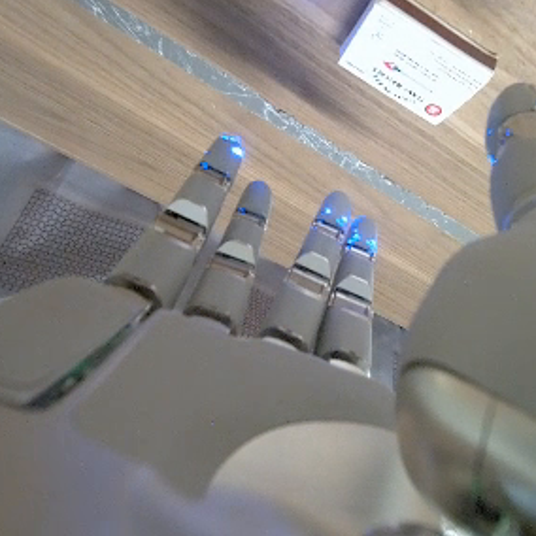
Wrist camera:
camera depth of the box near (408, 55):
6.5 in
